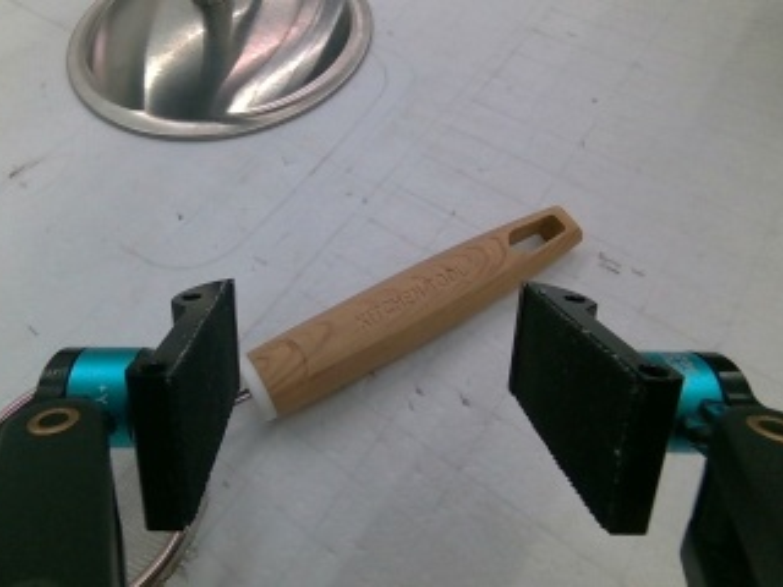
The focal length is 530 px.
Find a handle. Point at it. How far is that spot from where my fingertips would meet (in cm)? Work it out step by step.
Where the fingertips would meet: pixel (371, 328), depth ≈ 11.4 cm
Handle: pixel (400, 314), depth ≈ 16.0 cm
Ahead = object depth - fingertip depth = 16.0 - 11.4 = 4.6 cm
Right of the fingertips ≈ 1.3 cm
Down from the fingertips ≈ -0.1 cm
Straight-line distance = sqrt(ahead^2 + right^2 + down^2) = sqrt(4.6^2 + 1.3^2 + (-0.1)^2) = 4.8 cm
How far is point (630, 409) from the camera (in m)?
0.071
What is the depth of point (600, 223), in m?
0.193
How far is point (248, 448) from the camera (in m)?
0.158
